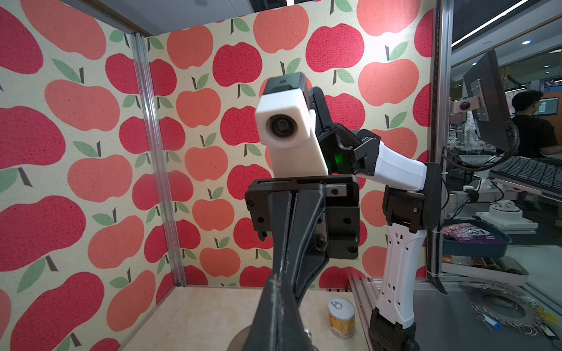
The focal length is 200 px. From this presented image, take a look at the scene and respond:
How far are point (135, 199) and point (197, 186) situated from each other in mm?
215

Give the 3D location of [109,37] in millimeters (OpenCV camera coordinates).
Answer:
(-575, -432, 672)

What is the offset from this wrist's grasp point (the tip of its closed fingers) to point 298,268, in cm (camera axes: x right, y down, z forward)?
(1.3, 0.3, 2.1)

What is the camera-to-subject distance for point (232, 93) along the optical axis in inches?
29.14

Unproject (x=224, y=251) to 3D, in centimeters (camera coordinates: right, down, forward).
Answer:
(-22.6, 32.3, 85.0)

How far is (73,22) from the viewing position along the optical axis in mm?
577

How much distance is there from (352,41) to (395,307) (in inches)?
28.34

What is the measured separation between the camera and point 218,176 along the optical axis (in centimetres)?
80.1

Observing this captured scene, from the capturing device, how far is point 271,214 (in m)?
0.147

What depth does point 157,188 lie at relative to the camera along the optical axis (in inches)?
32.35

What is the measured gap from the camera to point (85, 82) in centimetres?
59.2

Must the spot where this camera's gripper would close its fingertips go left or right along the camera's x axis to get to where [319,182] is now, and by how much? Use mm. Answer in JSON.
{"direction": "right", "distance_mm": 35}

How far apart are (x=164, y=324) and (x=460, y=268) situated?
1070mm

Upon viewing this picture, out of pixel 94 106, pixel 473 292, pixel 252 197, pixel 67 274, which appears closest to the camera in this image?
pixel 252 197

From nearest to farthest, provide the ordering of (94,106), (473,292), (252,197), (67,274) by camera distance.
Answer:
1. (252,197)
2. (67,274)
3. (94,106)
4. (473,292)

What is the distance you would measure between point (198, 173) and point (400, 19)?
34.44 inches

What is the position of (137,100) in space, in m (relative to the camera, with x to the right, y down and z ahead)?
(-0.542, -0.258, 0.760)

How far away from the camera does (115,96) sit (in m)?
0.679

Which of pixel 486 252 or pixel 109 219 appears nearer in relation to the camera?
pixel 109 219

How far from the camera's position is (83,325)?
1.755ft

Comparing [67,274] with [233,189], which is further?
[233,189]

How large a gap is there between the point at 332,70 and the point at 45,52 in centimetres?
81.1

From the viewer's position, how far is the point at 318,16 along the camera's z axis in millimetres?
660

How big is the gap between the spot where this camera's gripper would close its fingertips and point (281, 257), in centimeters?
2.6

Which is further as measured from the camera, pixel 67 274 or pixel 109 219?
pixel 109 219

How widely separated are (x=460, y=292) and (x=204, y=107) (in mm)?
1096

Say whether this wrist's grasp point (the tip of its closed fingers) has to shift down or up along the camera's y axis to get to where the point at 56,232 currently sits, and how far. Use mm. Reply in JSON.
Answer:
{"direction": "down", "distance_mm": 94}
